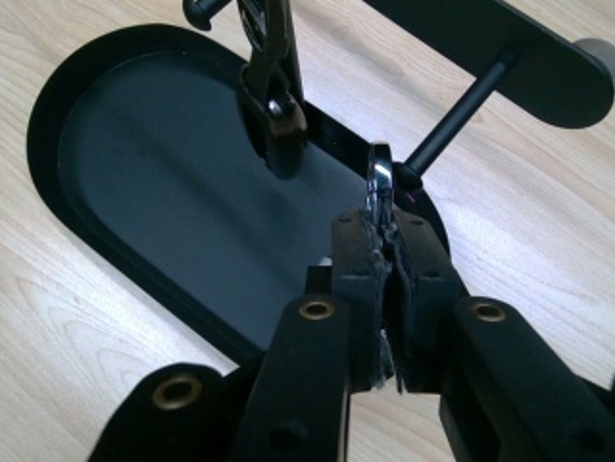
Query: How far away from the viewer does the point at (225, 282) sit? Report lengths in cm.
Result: I'd say 28.1 centimeters.
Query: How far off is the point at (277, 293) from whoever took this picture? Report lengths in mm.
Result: It's 277 millimeters away.
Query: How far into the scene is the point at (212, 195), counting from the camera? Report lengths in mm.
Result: Maybe 293 millimeters.
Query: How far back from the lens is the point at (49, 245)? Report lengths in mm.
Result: Looks like 297 millimeters.
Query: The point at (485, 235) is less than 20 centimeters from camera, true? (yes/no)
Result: No.
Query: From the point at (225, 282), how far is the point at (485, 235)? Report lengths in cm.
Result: roughly 17.7 centimeters
